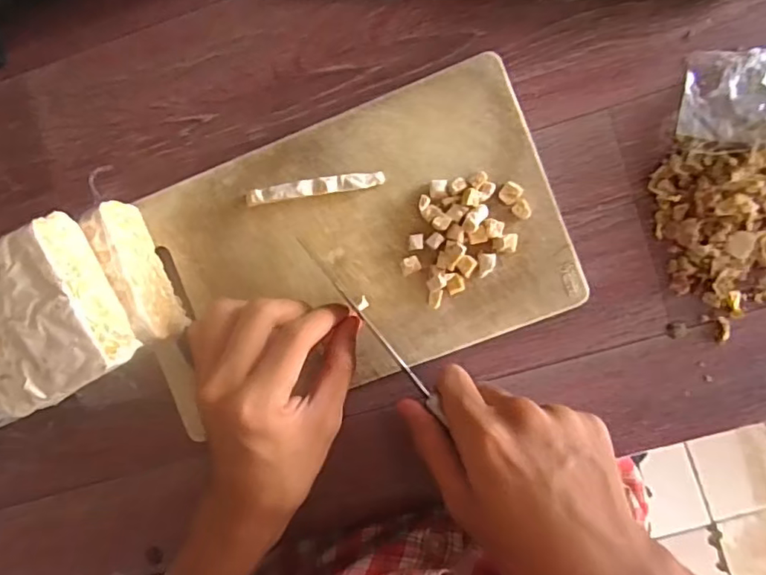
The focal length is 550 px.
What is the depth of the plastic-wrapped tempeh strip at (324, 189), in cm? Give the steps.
Endpoints: (245, 198), (385, 177)
Real size: about 8.0 cm
Apparent size = sqrt((385 - 245)^2 + (198 - 177)^2) = 142 px
Depth = focal length * real size / apparent size = 550 * 8.0 / 142 = 31.0 cm
